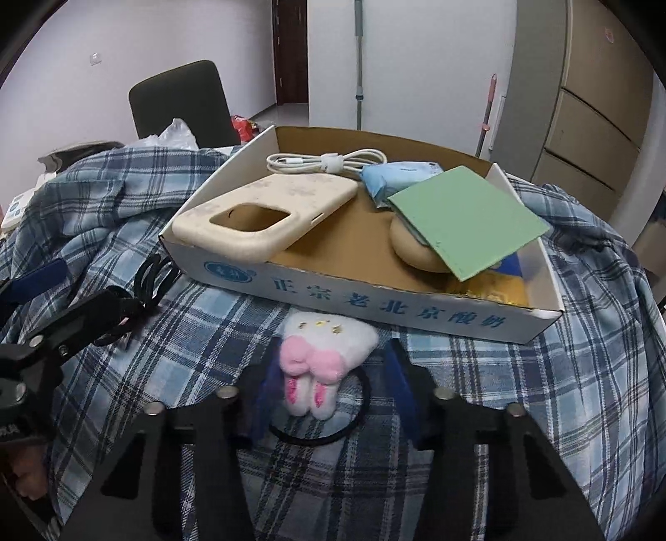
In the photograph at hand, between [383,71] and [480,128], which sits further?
[480,128]

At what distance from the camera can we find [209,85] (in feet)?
2.092

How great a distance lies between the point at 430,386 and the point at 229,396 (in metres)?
0.069

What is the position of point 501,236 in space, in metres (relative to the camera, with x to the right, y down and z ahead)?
(0.091, -0.022, 0.114)

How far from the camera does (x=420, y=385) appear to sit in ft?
0.268

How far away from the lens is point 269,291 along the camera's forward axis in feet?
0.451

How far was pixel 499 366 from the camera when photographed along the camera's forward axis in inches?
4.80

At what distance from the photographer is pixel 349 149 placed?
0.787 feet

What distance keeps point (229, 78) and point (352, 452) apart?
3147mm

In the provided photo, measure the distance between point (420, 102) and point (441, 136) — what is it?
0.203 metres

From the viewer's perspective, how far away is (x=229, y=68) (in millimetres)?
1903

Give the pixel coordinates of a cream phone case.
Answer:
[267, 217]

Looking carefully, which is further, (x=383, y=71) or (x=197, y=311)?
(x=383, y=71)

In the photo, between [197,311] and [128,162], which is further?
[128,162]

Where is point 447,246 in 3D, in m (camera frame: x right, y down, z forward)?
(0.061, -0.017, 0.126)

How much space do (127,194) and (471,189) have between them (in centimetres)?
29.1

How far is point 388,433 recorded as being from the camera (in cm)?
10.2

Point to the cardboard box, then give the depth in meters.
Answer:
[375, 296], 0.116 meters

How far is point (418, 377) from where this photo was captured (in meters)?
0.086
